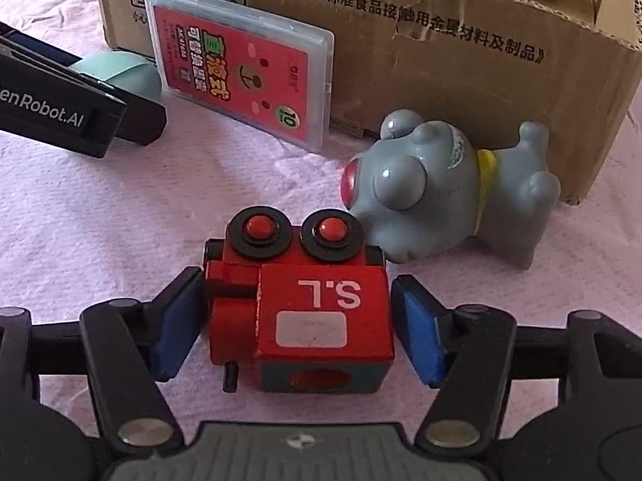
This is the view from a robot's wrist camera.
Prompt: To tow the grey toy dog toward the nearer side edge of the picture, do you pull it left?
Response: No

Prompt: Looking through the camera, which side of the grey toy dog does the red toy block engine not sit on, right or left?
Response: Right

